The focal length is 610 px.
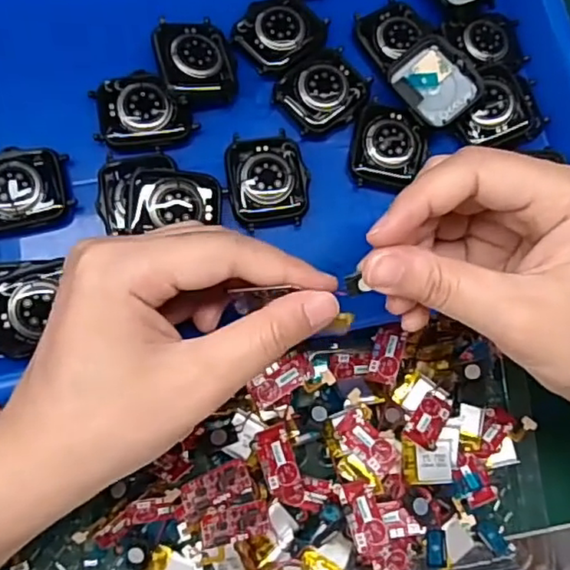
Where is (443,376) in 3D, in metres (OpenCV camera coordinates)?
(0.074, 0.041, 0.280)

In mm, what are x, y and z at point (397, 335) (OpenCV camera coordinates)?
(53, 23, 282)

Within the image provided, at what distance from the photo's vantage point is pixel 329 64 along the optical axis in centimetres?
30.1

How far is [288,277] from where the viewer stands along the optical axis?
21.3 centimetres

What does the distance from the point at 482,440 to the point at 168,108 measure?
21.1cm

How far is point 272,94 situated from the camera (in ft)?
0.993

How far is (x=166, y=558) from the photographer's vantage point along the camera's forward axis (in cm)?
26.7

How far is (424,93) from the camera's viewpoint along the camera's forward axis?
30.3 centimetres

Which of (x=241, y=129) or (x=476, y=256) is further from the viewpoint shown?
(x=241, y=129)

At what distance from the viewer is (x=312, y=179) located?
0.301 meters

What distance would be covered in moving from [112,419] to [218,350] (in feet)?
0.126

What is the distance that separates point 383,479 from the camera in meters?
0.268

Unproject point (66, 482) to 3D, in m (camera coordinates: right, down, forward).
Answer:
(-0.067, 0.060, 0.194)

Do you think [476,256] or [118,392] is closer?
[118,392]

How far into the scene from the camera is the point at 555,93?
312 millimetres

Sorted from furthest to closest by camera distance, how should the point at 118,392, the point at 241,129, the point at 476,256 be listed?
the point at 241,129 → the point at 476,256 → the point at 118,392

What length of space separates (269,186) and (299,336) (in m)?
0.099

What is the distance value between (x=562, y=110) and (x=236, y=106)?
0.167 meters

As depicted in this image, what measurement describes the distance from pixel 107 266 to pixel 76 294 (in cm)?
1.3

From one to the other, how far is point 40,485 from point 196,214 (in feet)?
0.428

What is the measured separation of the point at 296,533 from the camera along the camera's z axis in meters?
0.269

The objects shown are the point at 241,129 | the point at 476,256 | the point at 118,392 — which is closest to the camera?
the point at 118,392
